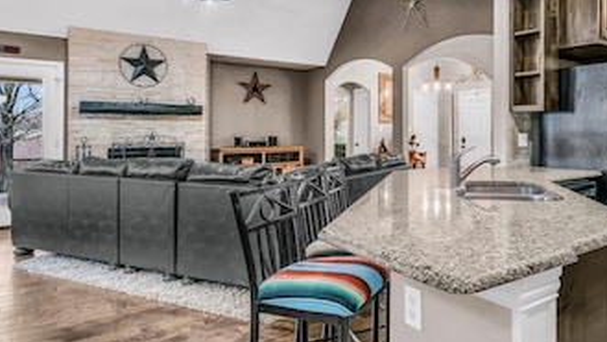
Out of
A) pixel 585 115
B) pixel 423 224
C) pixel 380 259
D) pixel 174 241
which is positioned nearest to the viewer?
pixel 380 259

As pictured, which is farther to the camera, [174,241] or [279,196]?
[174,241]

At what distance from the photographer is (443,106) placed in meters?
8.27

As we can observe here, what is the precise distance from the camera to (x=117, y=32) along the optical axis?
7.05 meters

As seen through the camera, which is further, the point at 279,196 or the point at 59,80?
the point at 59,80

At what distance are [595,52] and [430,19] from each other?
2988 millimetres

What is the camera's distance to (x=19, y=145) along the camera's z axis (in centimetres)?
696

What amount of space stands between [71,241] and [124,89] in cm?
305

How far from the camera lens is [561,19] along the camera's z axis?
3.26 metres

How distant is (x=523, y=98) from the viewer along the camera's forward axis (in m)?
3.56

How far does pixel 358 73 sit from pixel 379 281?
7.05 m

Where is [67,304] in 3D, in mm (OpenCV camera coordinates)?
(-1602, 905, 3763)

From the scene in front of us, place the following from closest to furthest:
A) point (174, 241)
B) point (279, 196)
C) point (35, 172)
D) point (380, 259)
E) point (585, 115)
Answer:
point (380, 259) → point (279, 196) → point (585, 115) → point (174, 241) → point (35, 172)

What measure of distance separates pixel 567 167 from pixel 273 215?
248 centimetres

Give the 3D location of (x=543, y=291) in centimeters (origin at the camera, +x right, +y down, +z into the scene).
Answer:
(55, 27, 102)

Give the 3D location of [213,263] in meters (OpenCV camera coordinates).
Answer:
(-0.65, 0.69, 3.89)

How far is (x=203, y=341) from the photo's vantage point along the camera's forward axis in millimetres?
3004

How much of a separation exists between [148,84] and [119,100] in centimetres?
47

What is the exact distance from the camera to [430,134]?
8.35 metres

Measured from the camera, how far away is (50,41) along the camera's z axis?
22.6 feet

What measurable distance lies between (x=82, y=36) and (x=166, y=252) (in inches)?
163

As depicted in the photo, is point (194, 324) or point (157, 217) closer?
point (194, 324)

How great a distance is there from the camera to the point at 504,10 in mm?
3516
